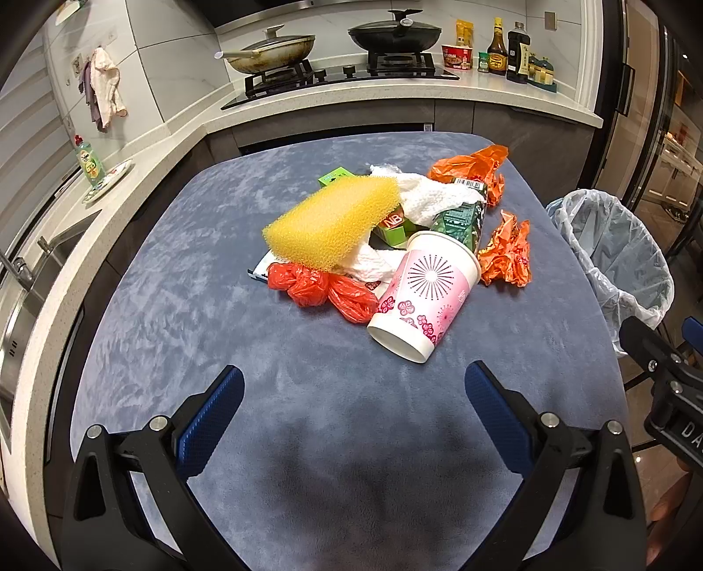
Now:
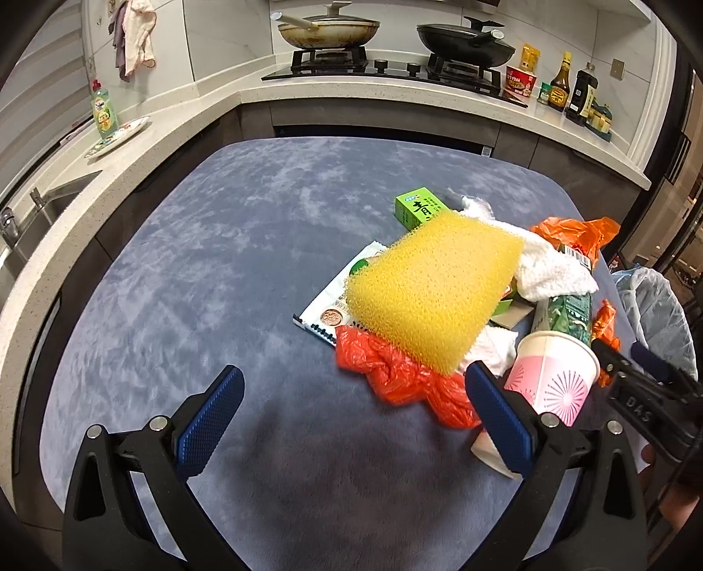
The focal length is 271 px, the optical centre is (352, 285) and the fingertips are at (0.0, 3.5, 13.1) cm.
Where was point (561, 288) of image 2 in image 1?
[441, 206]
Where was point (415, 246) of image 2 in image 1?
[308, 202]
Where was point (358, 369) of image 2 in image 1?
[281, 286]
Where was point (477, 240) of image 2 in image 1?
[357, 187]
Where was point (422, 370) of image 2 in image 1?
[313, 273]
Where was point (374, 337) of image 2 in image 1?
[289, 264]
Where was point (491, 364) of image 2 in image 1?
[381, 271]
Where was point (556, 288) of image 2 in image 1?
[437, 208]
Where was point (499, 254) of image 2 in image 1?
[372, 192]
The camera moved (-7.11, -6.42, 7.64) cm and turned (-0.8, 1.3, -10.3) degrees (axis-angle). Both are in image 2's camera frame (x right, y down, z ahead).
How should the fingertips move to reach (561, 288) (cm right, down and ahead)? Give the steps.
Match in image 1: (441, 206)
Lens distortion: too large to triangulate
Estimated depth ≈ 16.4 cm
Right of the camera ≈ 16.2 cm
Down from the camera ≈ 0.2 cm
From the fingertips = (right, down, depth) − fingertips = (16.2, 0.2, 16.4) − (0.0, 3.5, 13.1) = (16.2, -3.3, 3.3) cm
Between the fingers? no
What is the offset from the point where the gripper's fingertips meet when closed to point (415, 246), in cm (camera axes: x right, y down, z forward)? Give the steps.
Match in image 1: (308, 202)
Lens distortion: small
Without the rotation = (308, 202) rotated by (0.8, -1.3, 10.3) degrees = (318, 190)
Shift in x = 318 − 415 = -97 px
Pixels from centre = 318 − 352 = -34 px
Depth = (focal length × move right − pixels from centre × move ahead) ÷ shift = (271 × (-7.11) − (-34) × 7.64) ÷ (-97) = (-1926.81 − (-259.76)) ÷ (-97) = -1667.05 ÷ (-97) = 17.2 cm
Right of the camera = (x − centre x) × depth ÷ focal length = (415 − 352) × 17.2 ÷ 271 = 4.0 cm
Down from the camera = (y − centre y) × depth ÷ focal length = (246 − 285) × 17.2 ÷ 271 = -2.5 cm
From the fingertips = (right, down, depth) − fingertips = (4.0, -2.5, 17.2) − (0.0, 3.5, 13.1) = (4.0, -6.0, 4.1) cm
Between the fingers? no
